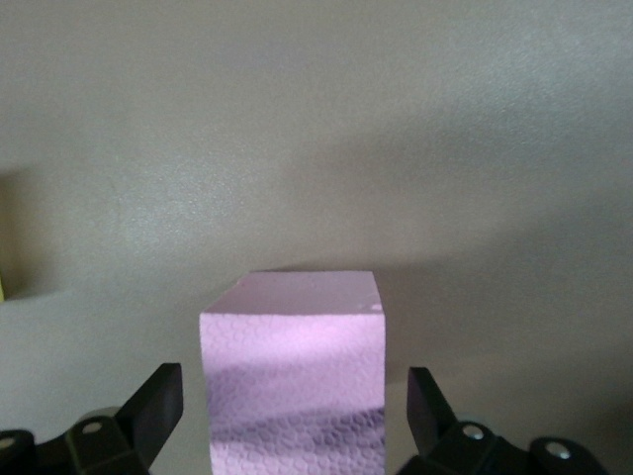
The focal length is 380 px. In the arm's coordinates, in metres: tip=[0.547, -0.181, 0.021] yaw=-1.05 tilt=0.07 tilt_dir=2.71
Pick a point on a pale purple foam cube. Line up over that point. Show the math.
Pale purple foam cube: at (293, 340)
Spot straight below the gripper: (295, 386)
Gap right in the image ≈ 0.004 m
Gap up in the image ≈ 0.036 m
Image right, in the arm's axes = (cos(yaw), sin(yaw)) = (cos(-1.05), sin(-1.05)) = (0.498, -0.867)
Image up, in the arm's axes = (-sin(yaw), cos(yaw)) = (0.867, 0.498)
Move = gap right × image right + gap up × image up = 0.004 × (0.498, -0.867) + 0.036 × (0.867, 0.498) = (0.033, 0.014) m
Target = tip + move = (0.547, -0.181) + (0.033, 0.014) = (0.580, -0.167) m
Length of the move = √(0.033² + 0.014²) = 0.036 m
Already lined up (within 0.02 m)? 0.036 ≥ 0.02, so no
